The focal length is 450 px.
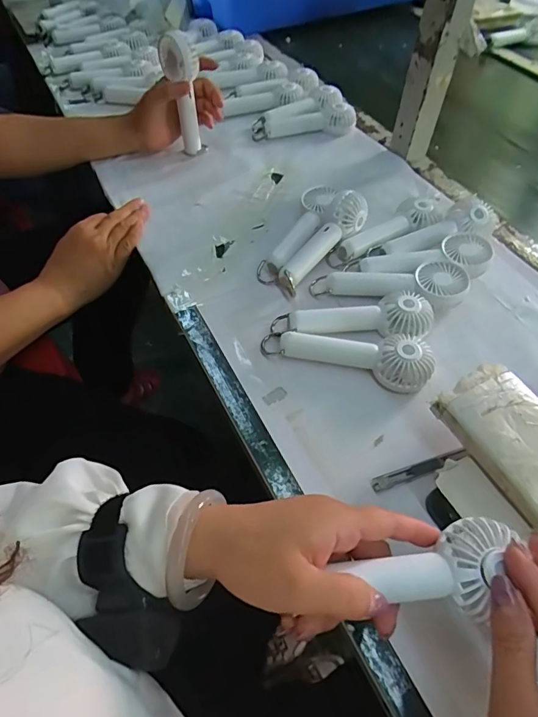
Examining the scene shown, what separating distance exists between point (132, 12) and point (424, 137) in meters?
0.662

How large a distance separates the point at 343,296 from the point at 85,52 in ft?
2.358

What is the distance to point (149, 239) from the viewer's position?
556 millimetres

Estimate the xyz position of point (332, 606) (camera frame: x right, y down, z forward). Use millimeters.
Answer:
(33, 130, 237)

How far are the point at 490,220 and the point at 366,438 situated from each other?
1.056ft

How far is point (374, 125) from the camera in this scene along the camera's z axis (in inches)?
29.59

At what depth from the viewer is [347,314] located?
47.0 cm

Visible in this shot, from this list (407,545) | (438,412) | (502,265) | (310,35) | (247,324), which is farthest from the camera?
(310,35)

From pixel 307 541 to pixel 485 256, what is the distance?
399mm

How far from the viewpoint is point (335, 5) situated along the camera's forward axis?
3.478ft

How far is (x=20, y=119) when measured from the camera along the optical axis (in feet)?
1.990

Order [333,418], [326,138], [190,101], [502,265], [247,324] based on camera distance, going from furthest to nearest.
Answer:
[326,138] > [190,101] > [502,265] > [247,324] > [333,418]

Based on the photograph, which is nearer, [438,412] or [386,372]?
[438,412]

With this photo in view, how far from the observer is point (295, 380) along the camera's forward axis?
0.443 meters

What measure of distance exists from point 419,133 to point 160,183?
14.68 inches

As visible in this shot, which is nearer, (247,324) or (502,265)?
(247,324)

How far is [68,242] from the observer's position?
1.721 ft

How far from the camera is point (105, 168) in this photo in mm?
658

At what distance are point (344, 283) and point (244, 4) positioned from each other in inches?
32.18

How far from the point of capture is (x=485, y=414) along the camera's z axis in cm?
36.3

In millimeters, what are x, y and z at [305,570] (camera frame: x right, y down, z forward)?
(20, 114, 243)

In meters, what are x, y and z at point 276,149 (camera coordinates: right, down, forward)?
(0.011, -0.320, 0.692)

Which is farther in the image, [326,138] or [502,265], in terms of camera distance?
[326,138]
